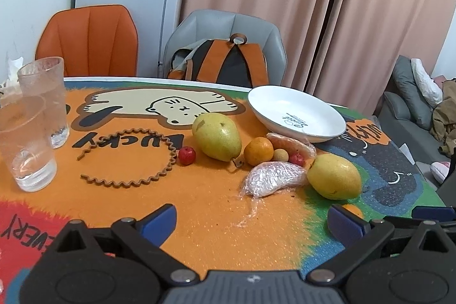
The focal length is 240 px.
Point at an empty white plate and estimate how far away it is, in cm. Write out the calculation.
Location: (297, 114)
Edge pixels: (247, 98), (344, 131)
Size in the image = √((344 − 247)² + (131 − 98)²) = 102 px
True size ≈ 19.5 cm
Depth = focal length × true size / size in the image = 240 × 19.5 / 102 = 45.9 cm
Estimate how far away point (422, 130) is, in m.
1.673
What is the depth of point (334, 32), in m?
1.498
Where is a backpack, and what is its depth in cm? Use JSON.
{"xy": [223, 60], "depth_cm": 77.5}
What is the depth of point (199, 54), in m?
0.770
